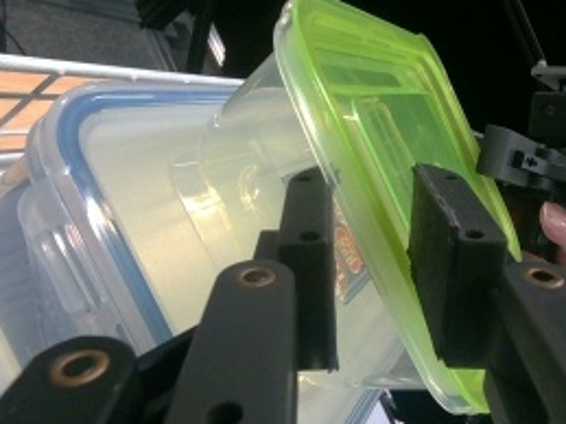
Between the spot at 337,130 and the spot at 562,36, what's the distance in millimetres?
1277
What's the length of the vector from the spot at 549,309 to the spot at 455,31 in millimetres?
1348
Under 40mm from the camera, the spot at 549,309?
no
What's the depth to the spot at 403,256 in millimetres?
108
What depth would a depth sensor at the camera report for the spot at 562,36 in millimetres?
1102
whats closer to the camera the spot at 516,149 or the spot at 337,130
spot at 337,130
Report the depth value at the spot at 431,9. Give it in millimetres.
1258
